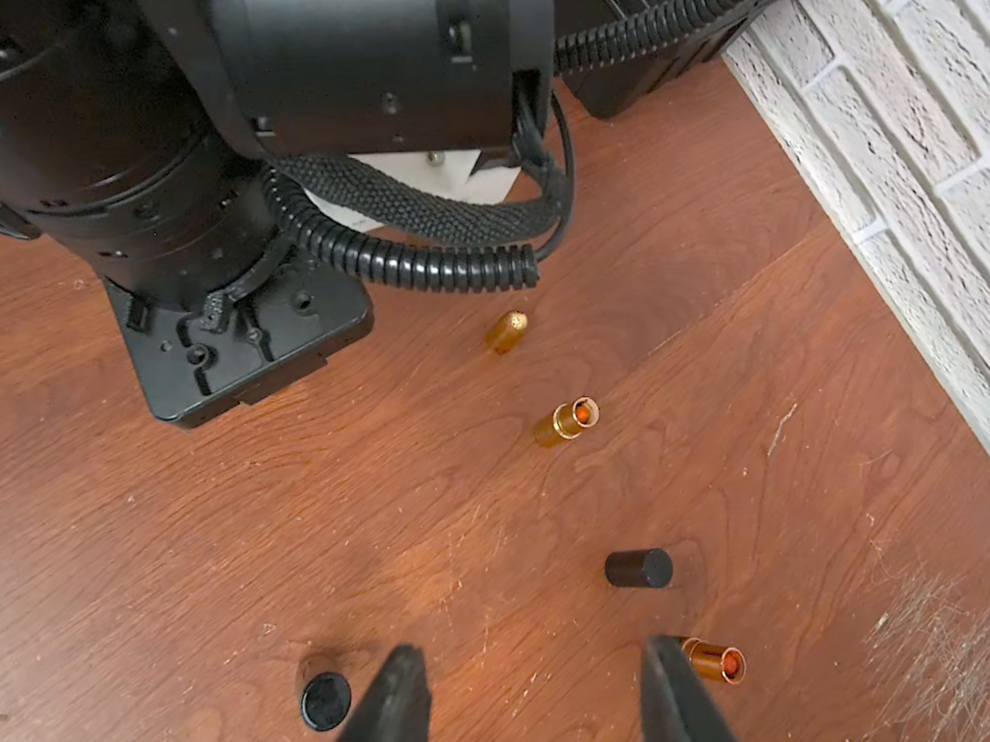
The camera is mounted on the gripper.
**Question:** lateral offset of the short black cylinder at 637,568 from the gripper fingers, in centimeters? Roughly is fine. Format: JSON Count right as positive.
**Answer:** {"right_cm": 5}

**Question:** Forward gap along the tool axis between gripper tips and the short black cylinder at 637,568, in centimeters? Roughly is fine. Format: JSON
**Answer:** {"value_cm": 20}

